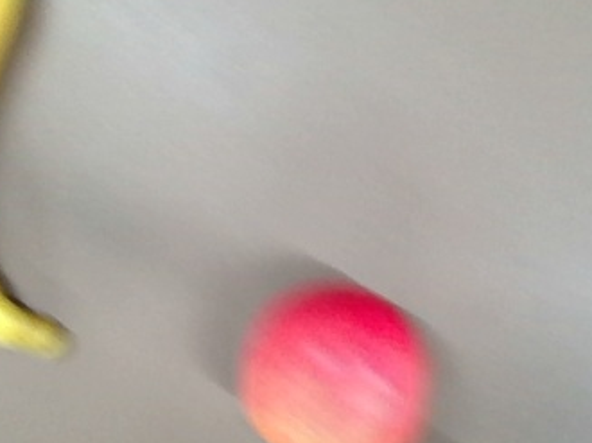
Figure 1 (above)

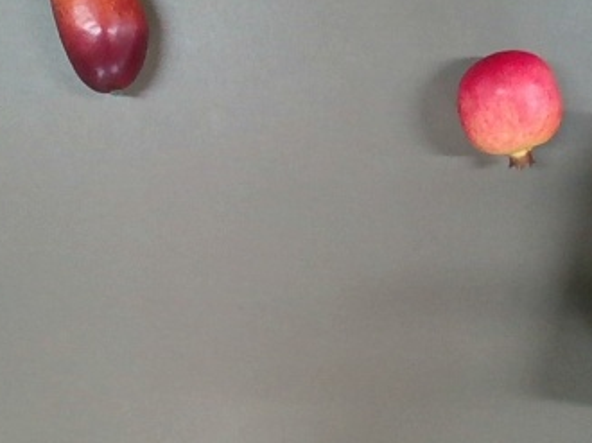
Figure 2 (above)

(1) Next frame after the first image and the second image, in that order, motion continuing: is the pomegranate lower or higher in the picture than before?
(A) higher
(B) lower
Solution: (A) higher
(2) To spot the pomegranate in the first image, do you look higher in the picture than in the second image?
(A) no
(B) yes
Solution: (A) no
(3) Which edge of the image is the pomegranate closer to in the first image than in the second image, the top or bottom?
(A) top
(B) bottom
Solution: (B) bottom
